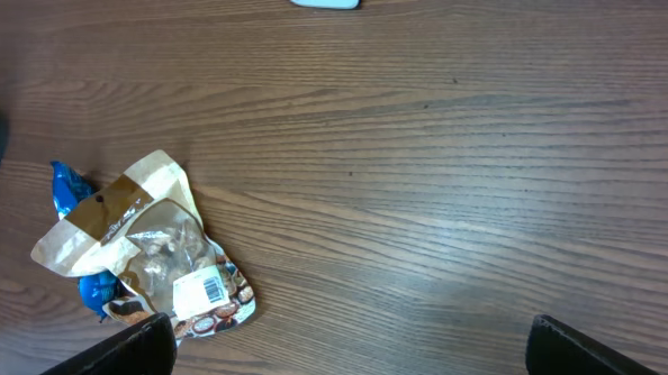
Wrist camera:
Measure how far the white barcode label @ (200, 289) is from the gripper's fingertips.
A. 19.9 centimetres
B. 29.6 centimetres

B. 29.6 centimetres

